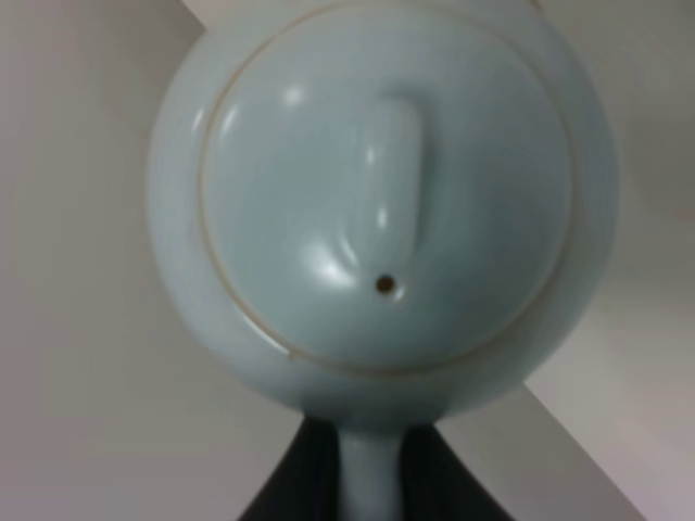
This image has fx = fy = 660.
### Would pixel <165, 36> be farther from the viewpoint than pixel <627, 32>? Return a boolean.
true

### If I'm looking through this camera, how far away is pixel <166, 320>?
around 29.9 centimeters

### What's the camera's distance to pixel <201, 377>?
around 29.5 centimeters

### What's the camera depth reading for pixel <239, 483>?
around 28.6 centimeters

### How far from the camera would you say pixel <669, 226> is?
around 17.6 centimeters

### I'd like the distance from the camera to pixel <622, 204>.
around 18.2 centimeters

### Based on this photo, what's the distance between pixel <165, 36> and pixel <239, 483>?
around 22.0 centimeters

